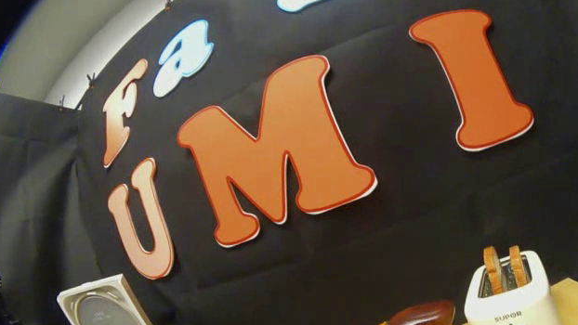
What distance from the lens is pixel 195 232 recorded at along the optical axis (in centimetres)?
47.7

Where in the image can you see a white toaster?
[515,310]

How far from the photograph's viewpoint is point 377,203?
13.94 inches

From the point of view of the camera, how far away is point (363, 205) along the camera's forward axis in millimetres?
362

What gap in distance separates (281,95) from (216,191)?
18.8 centimetres

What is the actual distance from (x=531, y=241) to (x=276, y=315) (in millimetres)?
403

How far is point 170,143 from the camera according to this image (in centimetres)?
50.1

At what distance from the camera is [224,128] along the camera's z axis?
0.450m

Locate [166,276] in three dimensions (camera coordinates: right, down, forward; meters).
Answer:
(-0.260, 0.228, 0.512)

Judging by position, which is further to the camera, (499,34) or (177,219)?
(177,219)

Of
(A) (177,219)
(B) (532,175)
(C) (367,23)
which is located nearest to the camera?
(B) (532,175)

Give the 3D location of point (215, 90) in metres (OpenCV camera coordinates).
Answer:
(-0.128, -0.129, 0.466)

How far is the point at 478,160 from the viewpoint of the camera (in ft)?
1.001

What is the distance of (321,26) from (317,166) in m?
0.228

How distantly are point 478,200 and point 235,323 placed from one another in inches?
18.15

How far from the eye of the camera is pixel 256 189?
422 mm

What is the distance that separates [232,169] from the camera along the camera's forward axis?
0.441 m

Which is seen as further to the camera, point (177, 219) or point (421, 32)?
point (177, 219)
